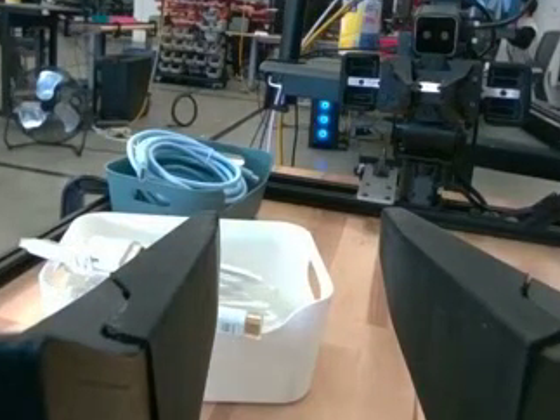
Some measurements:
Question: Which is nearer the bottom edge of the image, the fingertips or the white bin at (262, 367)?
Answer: The white bin at (262, 367) is closer to the bottom edge than the fingertips.

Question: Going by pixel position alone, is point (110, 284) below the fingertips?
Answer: Yes.

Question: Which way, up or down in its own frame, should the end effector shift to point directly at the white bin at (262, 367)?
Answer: The gripper should go down.

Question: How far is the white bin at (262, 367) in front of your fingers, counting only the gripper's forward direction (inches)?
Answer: The white bin at (262, 367): 7.6in.

